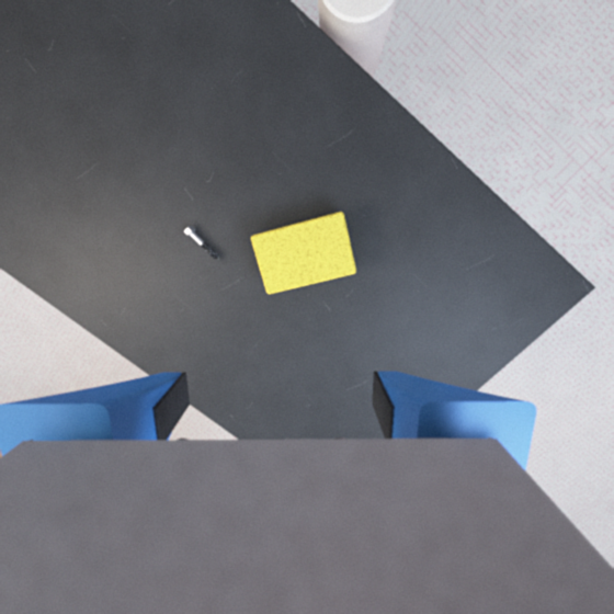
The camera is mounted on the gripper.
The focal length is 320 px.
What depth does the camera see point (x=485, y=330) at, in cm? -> 43.4
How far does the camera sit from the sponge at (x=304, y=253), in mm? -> 384
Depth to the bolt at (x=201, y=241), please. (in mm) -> 420
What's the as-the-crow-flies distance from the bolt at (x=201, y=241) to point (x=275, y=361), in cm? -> 19.6
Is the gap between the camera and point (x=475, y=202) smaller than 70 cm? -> yes
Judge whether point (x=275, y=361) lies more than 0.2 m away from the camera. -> yes
